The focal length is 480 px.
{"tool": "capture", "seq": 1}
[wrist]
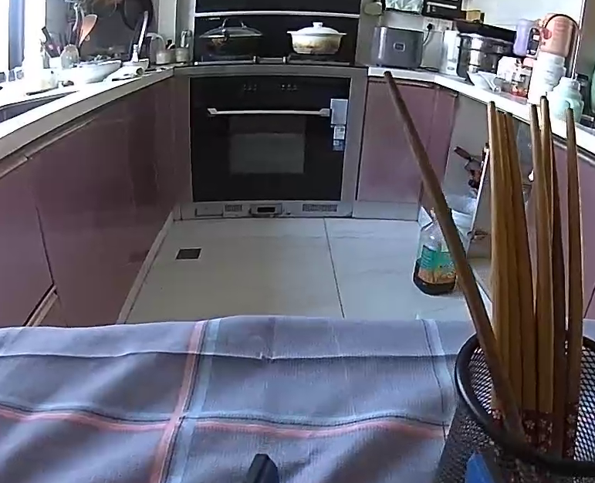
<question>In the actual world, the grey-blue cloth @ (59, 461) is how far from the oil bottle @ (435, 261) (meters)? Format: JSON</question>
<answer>{"estimate_m": 1.64}</answer>
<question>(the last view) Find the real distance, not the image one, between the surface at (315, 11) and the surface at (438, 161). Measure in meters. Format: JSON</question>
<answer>{"estimate_m": 1.07}</answer>
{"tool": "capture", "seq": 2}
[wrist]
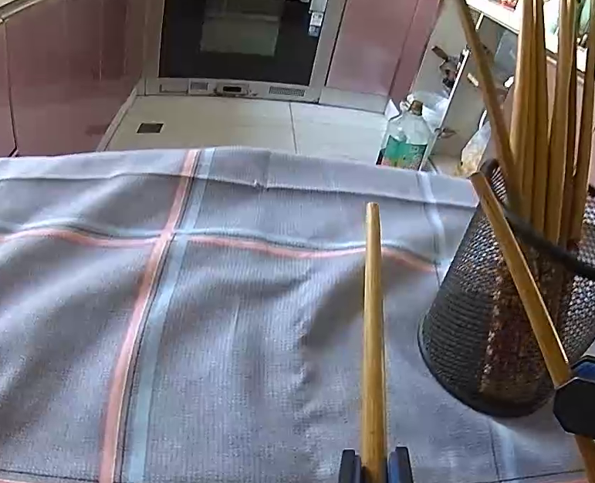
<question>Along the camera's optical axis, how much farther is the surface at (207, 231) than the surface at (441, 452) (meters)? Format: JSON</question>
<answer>{"estimate_m": 0.09}</answer>
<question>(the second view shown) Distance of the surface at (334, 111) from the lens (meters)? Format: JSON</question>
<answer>{"estimate_m": 2.33}</answer>
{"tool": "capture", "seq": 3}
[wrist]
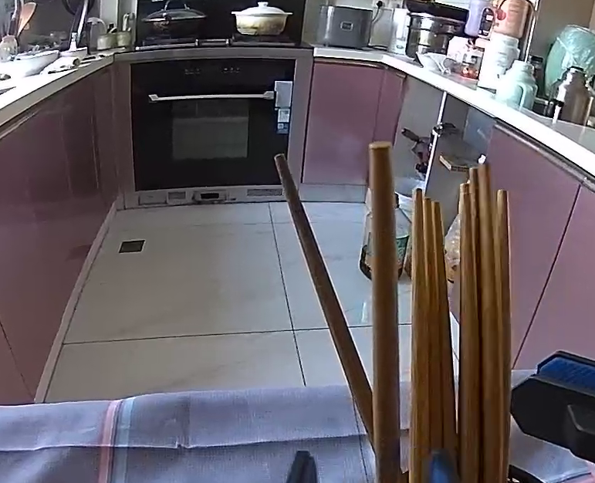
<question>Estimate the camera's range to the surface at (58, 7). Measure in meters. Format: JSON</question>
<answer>{"estimate_m": 2.03}</answer>
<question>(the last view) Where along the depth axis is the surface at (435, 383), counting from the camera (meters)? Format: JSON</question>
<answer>{"estimate_m": 0.16}</answer>
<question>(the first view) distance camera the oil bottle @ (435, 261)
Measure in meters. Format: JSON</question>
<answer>{"estimate_m": 1.73}</answer>
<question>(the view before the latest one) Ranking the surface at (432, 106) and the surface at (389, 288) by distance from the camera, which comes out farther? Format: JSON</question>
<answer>{"estimate": "surface at (432, 106)"}</answer>
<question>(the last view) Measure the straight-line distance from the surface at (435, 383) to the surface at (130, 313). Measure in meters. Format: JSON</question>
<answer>{"estimate_m": 1.56}</answer>
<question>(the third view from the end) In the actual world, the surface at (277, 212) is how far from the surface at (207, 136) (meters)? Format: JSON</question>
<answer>{"estimate_m": 0.52}</answer>
